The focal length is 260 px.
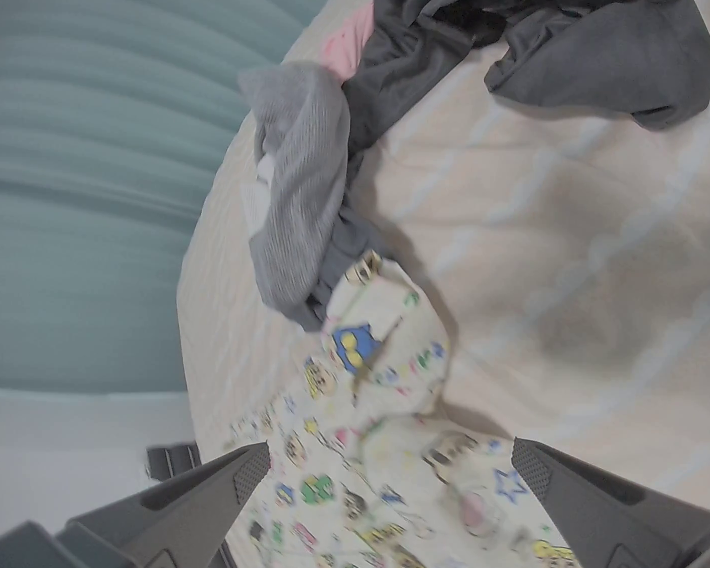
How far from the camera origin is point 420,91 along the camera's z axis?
0.248m

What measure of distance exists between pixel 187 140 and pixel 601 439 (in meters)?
1.415

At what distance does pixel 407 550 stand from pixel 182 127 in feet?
4.617

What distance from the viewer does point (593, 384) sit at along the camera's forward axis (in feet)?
0.359

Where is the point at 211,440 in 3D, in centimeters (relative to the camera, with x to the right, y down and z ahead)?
(-40.1, 40.6, 58.4)

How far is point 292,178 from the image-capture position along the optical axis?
0.205 metres

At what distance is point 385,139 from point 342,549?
0.489 metres

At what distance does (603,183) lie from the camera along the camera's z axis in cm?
12.0

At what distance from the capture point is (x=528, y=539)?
105mm

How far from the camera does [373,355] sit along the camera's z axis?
0.646 ft

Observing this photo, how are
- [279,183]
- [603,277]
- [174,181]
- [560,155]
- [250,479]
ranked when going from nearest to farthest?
[250,479]
[603,277]
[560,155]
[279,183]
[174,181]

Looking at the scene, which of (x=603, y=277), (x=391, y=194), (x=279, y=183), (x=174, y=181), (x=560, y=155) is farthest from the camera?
(x=174, y=181)

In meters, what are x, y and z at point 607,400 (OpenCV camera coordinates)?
(0.148, 0.065, 0.101)

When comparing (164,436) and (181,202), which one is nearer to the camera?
(181,202)

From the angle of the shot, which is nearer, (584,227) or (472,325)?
(584,227)

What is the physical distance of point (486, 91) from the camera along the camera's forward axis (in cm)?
19.5

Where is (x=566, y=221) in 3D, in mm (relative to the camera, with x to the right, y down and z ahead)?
(135, -45, 137)

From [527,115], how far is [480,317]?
0.547 feet

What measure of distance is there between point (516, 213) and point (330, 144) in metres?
0.156

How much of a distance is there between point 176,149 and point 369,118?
43.88 inches

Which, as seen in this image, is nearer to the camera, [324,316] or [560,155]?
[560,155]

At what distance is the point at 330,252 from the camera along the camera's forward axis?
0.207m

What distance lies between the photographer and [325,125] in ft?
0.661
